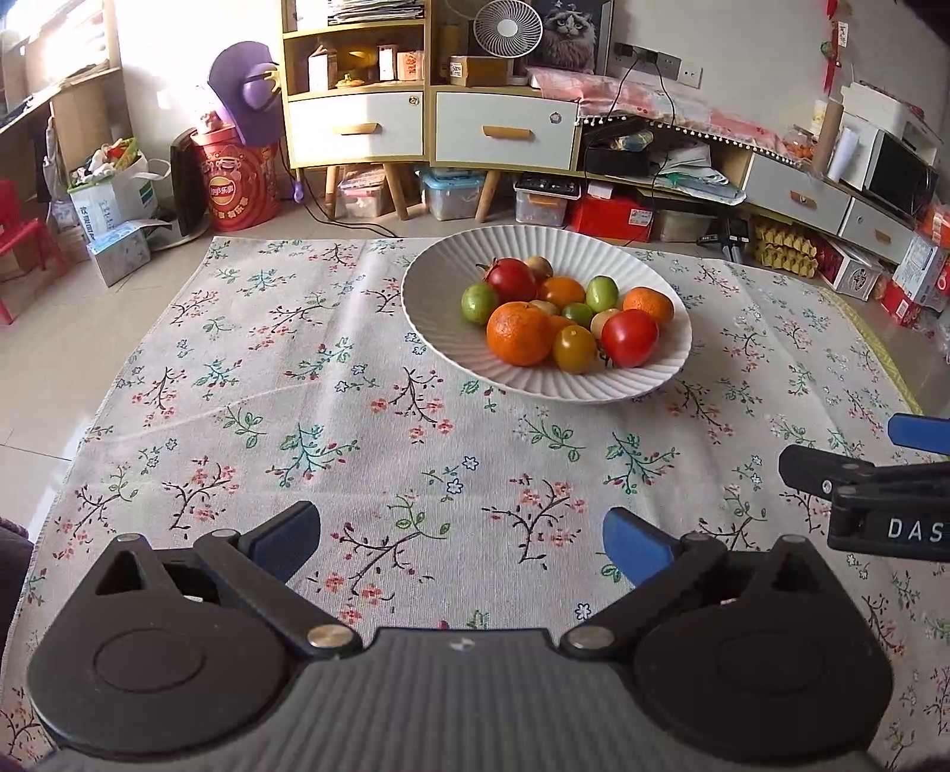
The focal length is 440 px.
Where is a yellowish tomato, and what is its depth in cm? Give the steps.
Pixel: (574, 350)
Opposite edges: (570, 373), (581, 326)
Size in the image = √((581 - 570)² + (373 - 326)²) = 48 px
True size ≈ 3.0 cm
Distance from the camera = focal length · true size / size in the image = 440 · 3.0 / 48 = 27.5 cm
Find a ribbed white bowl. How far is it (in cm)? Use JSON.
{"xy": [475, 362], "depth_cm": 25.9}
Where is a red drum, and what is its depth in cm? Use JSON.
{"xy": [241, 184], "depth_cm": 107.3}
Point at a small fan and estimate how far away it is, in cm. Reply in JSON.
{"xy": [508, 28], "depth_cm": 83.1}
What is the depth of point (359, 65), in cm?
91.7
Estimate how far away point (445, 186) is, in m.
1.111
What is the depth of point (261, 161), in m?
1.072
